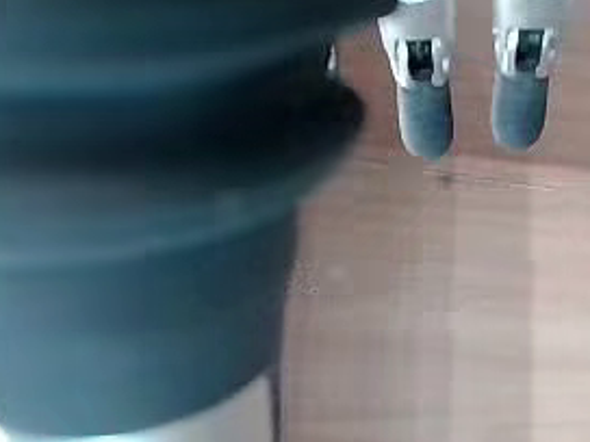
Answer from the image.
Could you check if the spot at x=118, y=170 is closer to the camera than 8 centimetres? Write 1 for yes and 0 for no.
1

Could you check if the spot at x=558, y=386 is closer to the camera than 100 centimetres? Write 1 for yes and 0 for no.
1

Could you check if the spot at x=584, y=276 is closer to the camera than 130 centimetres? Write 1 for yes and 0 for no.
1

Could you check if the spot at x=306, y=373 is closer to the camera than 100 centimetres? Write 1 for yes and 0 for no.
1

